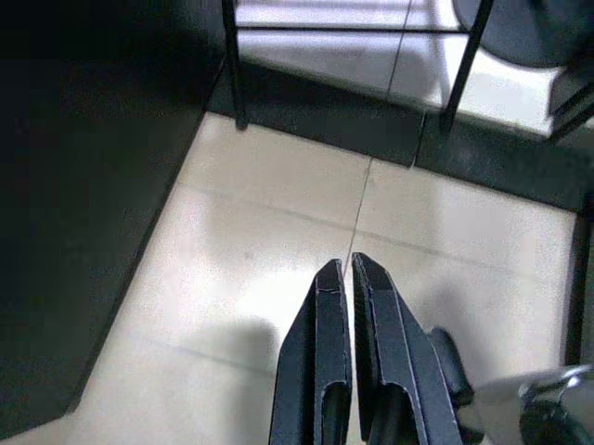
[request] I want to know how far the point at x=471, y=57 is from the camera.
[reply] 0.651 m
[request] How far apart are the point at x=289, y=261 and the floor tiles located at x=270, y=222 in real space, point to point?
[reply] 0.083 m
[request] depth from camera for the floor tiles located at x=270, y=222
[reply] 0.722 m
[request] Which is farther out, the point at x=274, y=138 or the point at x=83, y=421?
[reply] the point at x=274, y=138
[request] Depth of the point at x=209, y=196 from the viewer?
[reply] 0.734 m
